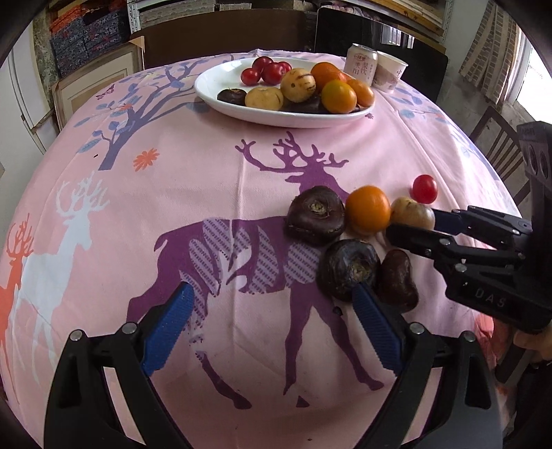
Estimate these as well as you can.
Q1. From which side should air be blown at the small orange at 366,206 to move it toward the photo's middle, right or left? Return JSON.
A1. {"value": "right"}

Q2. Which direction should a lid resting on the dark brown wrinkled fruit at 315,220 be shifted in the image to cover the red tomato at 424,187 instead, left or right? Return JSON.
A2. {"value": "right"}

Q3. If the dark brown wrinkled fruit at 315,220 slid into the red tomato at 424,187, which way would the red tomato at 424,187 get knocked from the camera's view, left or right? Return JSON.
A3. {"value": "right"}

